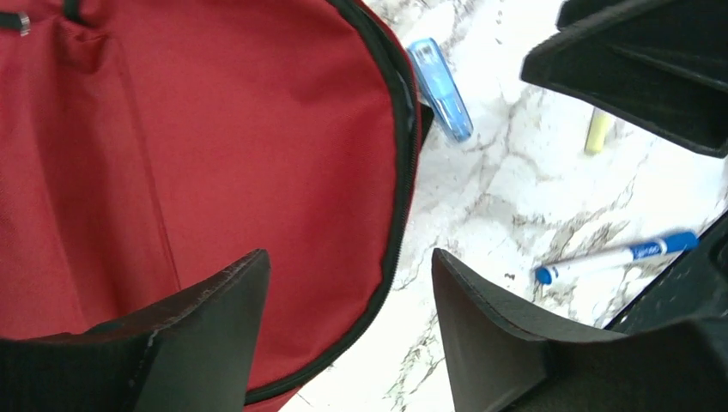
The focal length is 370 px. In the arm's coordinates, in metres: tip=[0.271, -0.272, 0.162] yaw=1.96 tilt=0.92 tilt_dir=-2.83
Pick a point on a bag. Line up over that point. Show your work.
Bag: pixel (210, 120)
Going straight down, the gripper lands at: (341, 246)
Gap right in the picture ≈ -0.091 m
Gap up in the picture ≈ 0.087 m
Picture right, in the arm's axes = (cos(yaw), sin(yaw)) = (cos(1.96), sin(1.96)) = (-0.379, 0.925)
Picture up, in the arm's axes = (-sin(yaw), cos(yaw)) = (-0.925, -0.379)
Move = gap right × picture right + gap up × picture up = -0.091 × (-0.379, 0.925) + 0.087 × (-0.925, -0.379) = (-0.046, -0.117) m
Target = tip + move = (0.271, -0.272) + (-0.046, -0.117) = (0.225, -0.389) m
Length of the move = √((-0.046)² + (-0.117)²) = 0.126 m
Lined up to begin with (within 0.02 m)? 0.126 ≥ 0.02, so no
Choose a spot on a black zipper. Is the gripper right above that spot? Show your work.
Black zipper: pixel (392, 62)
Going straight down, the gripper lands at: (341, 246)
Gap right in the picture ≈ 0.031 m
Gap up in the picture ≈ 0.112 m
Picture right, in the arm's axes = (cos(yaw), sin(yaw)) = (cos(1.96), sin(1.96)) = (-0.379, 0.925)
Picture up, in the arm's axes = (-sin(yaw), cos(yaw)) = (-0.925, -0.379)
Move = gap right × picture right + gap up × picture up = 0.031 × (-0.379, 0.925) + 0.112 × (-0.925, -0.379) = (-0.115, -0.014) m
Target = tip + move = (0.271, -0.272) + (-0.115, -0.014) = (0.156, -0.286) m
Length of the move = √((-0.115)² + (-0.014)²) = 0.116 m
Lined up (within 0.02 m)? 0.116 ≥ 0.02, so no
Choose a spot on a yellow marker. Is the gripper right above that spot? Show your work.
Yellow marker: pixel (600, 130)
Going straight down, the gripper lands at: (341, 246)
Gap right in the picture ≈ 0.223 m
Gap up in the picture ≈ 0.092 m
Picture right, in the arm's axes = (cos(yaw), sin(yaw)) = (cos(1.96), sin(1.96)) = (-0.379, 0.925)
Picture up, in the arm's axes = (-sin(yaw), cos(yaw)) = (-0.925, -0.379)
Move = gap right × picture right + gap up × picture up = 0.223 × (-0.379, 0.925) + 0.092 × (-0.925, -0.379) = (-0.170, 0.171) m
Target = tip + move = (0.271, -0.272) + (-0.170, 0.171) = (0.101, -0.101) m
Length of the move = √((-0.170)² + 0.171²) = 0.241 m
Lined up (within 0.02 m)? 0.241 ≥ 0.02, so no
